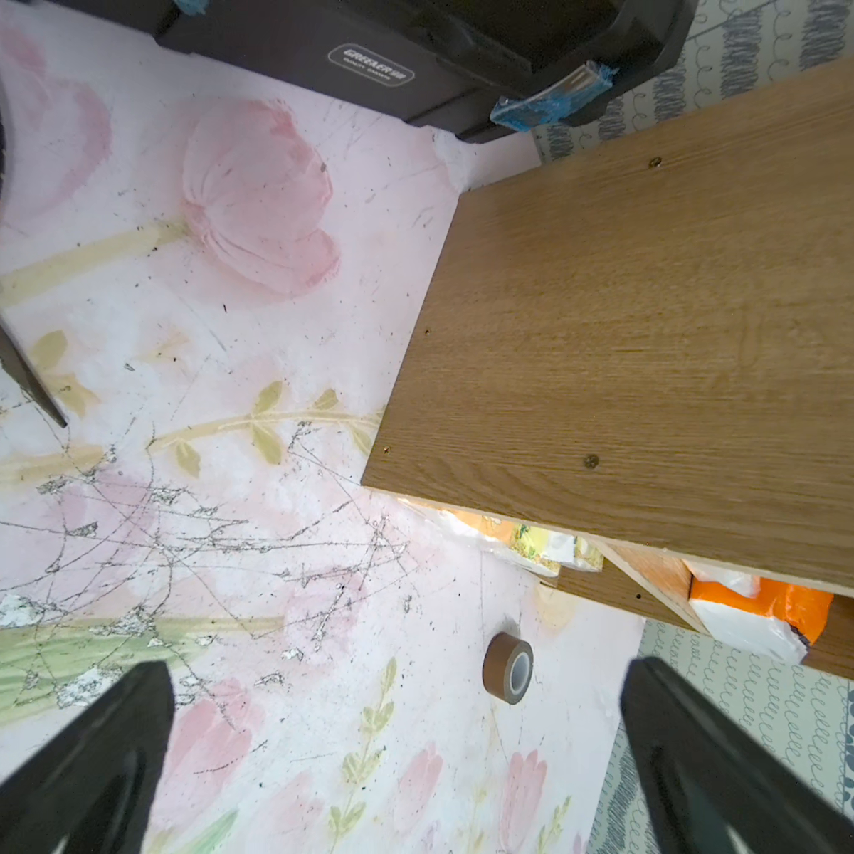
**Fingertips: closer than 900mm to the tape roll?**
yes

